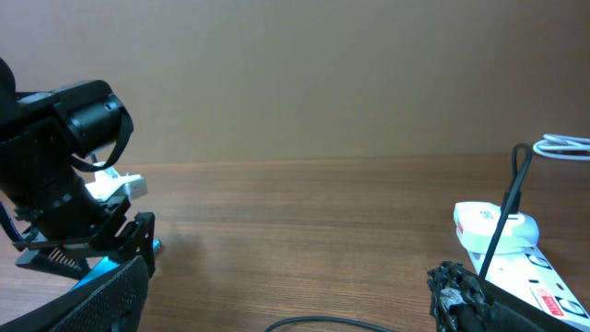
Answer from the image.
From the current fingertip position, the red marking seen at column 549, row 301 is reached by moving twenty-two centimetres right, fourteen centimetres down and eleven centimetres forward.
